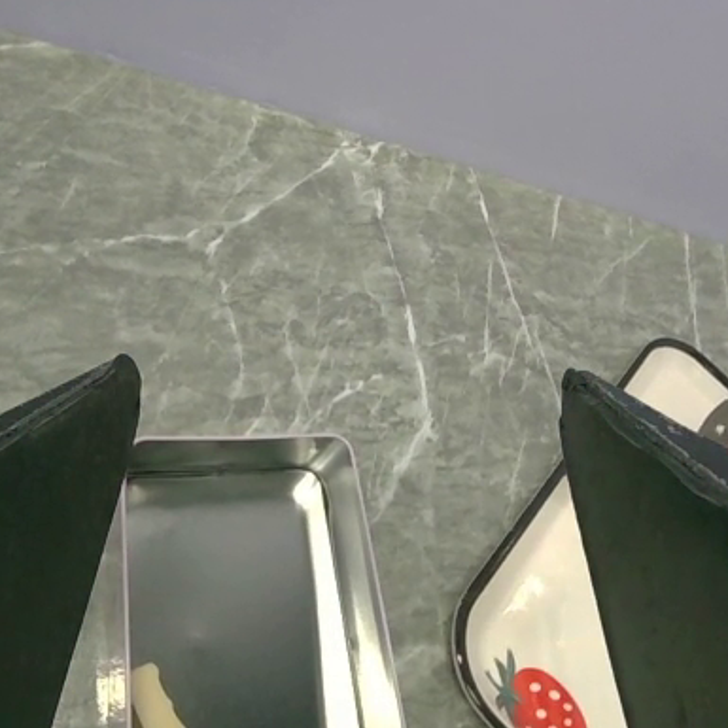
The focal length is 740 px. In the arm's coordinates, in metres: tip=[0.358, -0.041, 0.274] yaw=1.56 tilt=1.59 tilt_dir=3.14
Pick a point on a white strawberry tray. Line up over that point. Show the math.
White strawberry tray: at (532, 657)
Going straight down, the gripper lands at: (147, 666)
Offset right in the picture ≈ 0.207 m
Offset up in the picture ≈ 0.030 m
Picture right, in the arm's axes = (cos(yaw), sin(yaw)) = (cos(1.56), sin(1.56)) = (0.011, 1.000)
Picture up, in the arm's axes = (-sin(yaw), cos(yaw)) = (-1.000, 0.011)
Move = offset right × picture right + offset up × picture up = 0.207 × (0.011, 1.000) + 0.030 × (-1.000, 0.011) = (-0.028, 0.207) m
Goal = tip + move = (0.358, -0.041) + (-0.028, 0.207) = (0.330, 0.166) m
Distance to move = √((-0.028)² + 0.207²) = 0.209 m
Lined up to begin with (within 0.02 m)? 0.209 ≥ 0.02, so no
